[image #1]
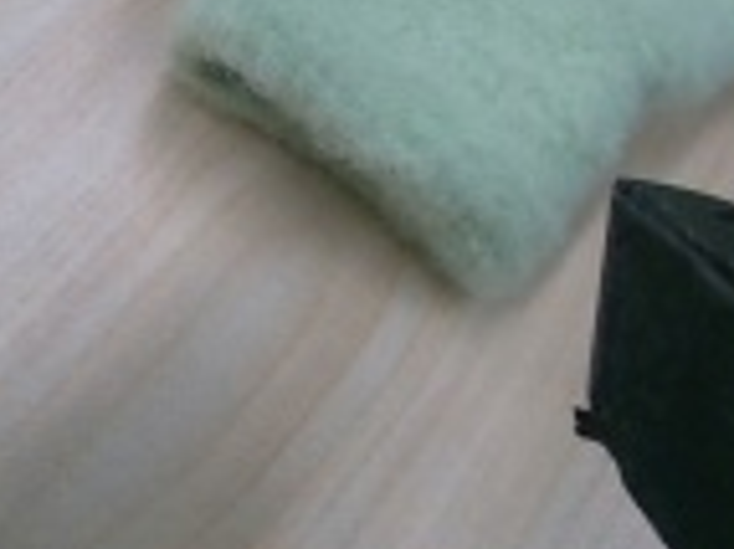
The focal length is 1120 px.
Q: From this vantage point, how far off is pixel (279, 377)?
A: 5.5 inches
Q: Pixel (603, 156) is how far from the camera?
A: 6.1 inches
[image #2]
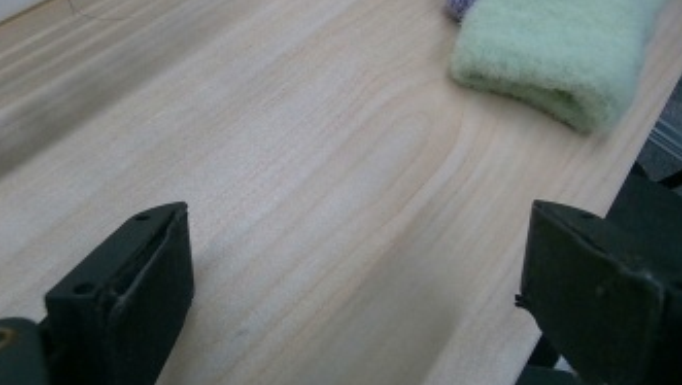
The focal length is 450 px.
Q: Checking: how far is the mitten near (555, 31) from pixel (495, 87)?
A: 1.0 inches
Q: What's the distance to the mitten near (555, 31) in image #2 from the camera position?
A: 5.8 inches
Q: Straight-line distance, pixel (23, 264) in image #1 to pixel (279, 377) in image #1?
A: 1.4 inches
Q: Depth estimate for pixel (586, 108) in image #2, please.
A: 5.7 inches
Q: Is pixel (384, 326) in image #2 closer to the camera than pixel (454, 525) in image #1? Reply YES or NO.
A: YES
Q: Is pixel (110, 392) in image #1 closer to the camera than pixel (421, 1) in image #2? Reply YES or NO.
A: YES
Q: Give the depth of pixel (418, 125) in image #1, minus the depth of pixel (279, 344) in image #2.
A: 1.5 inches
